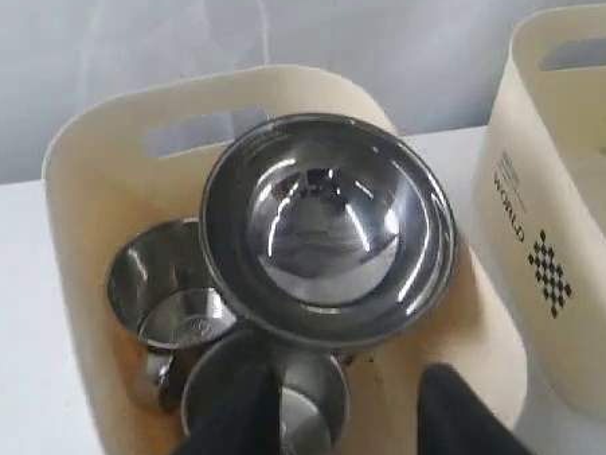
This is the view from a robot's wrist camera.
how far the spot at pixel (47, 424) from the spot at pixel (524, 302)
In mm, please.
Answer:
It's about 308 millimetres.
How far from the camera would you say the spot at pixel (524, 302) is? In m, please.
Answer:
Roughly 0.432 metres from the viewpoint.
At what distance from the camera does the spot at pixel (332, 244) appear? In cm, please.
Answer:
32.4 centimetres.
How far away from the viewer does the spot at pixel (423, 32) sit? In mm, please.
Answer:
Approximately 540 millimetres.
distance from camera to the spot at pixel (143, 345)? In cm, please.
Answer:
Somewhere near 35.3 centimetres.
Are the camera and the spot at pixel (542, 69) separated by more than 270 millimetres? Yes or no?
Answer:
Yes
